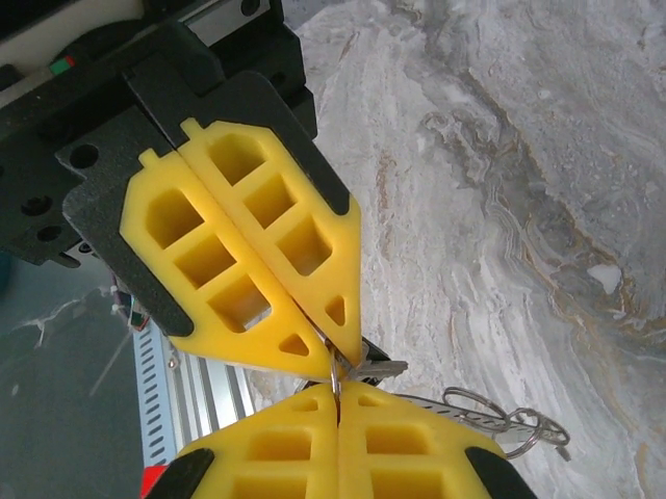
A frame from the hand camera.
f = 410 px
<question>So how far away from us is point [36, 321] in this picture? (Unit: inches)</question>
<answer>Roughly 22.2 inches from the viewpoint.</answer>
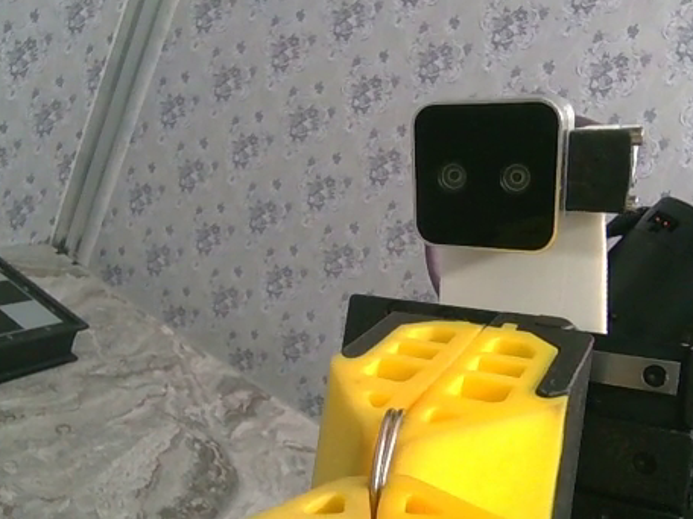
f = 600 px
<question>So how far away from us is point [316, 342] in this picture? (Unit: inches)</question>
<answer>Roughly 30.5 inches from the viewpoint.</answer>
